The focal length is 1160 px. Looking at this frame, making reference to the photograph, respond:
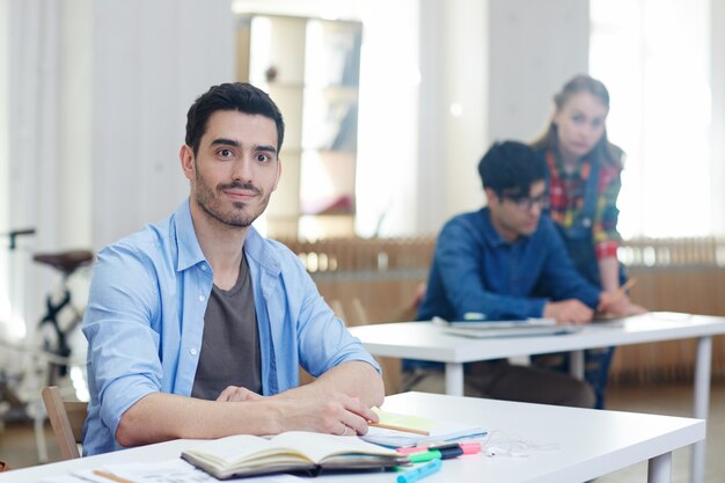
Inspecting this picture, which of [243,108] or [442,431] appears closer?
[442,431]

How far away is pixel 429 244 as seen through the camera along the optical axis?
6754 millimetres

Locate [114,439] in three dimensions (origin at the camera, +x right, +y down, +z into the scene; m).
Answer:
(-0.47, 0.37, 2.20)

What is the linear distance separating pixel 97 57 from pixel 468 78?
3.07 meters

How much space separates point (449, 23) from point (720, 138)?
8.15ft

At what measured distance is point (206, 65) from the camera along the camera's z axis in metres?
4.92

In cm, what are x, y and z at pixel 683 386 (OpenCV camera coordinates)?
(213, 96, 771)

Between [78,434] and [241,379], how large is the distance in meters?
0.37

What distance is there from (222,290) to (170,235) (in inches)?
6.4

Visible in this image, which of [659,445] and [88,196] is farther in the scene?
[88,196]

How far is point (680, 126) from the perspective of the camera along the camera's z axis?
28.2ft

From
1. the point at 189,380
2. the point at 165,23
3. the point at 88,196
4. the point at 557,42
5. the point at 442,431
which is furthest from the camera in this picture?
the point at 557,42

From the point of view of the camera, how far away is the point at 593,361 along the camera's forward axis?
4.48 m

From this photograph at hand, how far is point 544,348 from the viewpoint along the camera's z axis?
3365 mm

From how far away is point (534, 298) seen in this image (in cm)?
405

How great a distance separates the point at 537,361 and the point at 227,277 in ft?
7.28

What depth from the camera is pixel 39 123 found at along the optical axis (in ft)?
19.8

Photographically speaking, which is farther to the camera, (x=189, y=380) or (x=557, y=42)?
(x=557, y=42)

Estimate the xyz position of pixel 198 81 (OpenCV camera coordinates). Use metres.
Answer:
(-0.69, -0.68, 4.92)

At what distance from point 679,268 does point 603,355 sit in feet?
11.5

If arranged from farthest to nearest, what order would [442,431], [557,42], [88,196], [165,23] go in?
[557,42] → [88,196] → [165,23] → [442,431]

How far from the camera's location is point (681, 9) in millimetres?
8672

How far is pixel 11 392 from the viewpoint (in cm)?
587
